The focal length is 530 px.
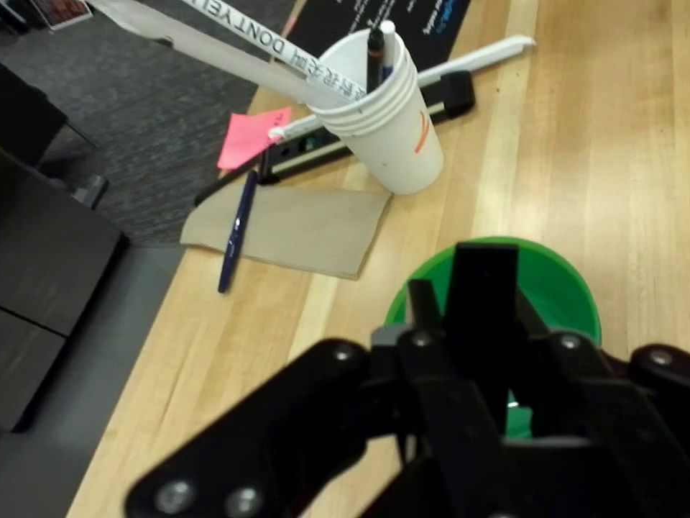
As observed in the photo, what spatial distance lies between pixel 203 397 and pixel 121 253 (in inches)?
109.97

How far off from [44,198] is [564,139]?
282.6cm

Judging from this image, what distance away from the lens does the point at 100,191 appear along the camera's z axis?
3734 millimetres

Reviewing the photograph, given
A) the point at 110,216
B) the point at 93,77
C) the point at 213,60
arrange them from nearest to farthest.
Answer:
the point at 213,60 < the point at 110,216 < the point at 93,77

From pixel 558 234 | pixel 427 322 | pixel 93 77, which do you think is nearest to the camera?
pixel 427 322

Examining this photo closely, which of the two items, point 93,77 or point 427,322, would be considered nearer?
point 427,322

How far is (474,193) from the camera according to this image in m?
0.413

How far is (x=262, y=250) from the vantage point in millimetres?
503

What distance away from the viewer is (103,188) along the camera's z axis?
3739 mm

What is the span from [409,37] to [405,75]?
0.204 m

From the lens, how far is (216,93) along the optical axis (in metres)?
3.651

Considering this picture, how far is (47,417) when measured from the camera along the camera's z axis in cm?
256.5

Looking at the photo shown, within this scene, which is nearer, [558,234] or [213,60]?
[213,60]

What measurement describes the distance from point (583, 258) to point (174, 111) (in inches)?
152.99

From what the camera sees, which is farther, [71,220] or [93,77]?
[93,77]

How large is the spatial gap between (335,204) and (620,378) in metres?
0.386

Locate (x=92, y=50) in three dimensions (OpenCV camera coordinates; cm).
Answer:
(-251.9, -208.4, 542.0)

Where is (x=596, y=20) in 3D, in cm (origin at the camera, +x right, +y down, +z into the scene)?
(21.4, -20.2, 43.7)

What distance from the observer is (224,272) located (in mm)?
504

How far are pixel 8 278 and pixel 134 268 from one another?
562 mm

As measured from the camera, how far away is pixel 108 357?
2.575m

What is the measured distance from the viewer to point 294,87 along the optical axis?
1.106 feet

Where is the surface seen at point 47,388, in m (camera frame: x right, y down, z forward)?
(-1.465, 0.642, 2.692)
